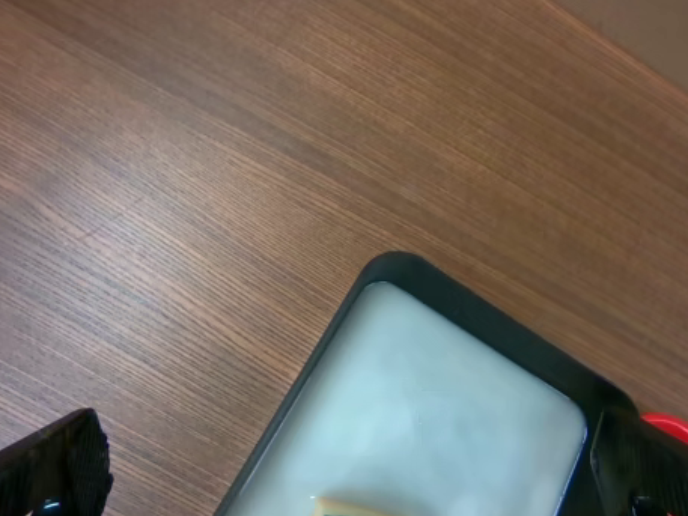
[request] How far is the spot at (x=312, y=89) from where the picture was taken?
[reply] About 34.2cm.
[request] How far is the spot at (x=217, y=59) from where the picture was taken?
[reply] About 33.5cm.
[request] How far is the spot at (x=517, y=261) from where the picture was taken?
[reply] About 33.4cm.
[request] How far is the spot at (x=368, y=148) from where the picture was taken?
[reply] About 33.7cm.
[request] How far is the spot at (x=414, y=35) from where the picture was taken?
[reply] About 37.3cm.
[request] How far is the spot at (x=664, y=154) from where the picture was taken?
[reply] About 38.7cm.
